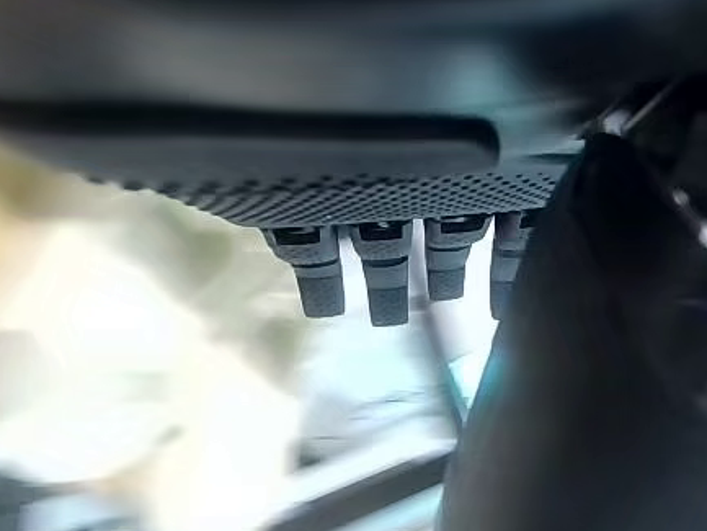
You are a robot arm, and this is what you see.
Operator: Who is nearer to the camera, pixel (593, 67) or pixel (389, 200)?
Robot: pixel (593, 67)
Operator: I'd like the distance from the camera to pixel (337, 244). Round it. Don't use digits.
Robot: fourteen centimetres
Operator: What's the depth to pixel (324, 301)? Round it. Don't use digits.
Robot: sixteen centimetres
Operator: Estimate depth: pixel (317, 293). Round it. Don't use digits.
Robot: fifteen centimetres
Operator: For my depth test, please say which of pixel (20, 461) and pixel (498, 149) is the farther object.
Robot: pixel (20, 461)
